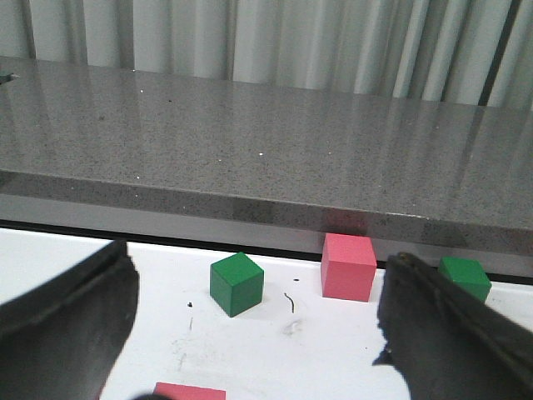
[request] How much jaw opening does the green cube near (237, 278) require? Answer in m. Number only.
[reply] 0.072
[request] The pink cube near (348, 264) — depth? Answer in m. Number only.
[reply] 0.504
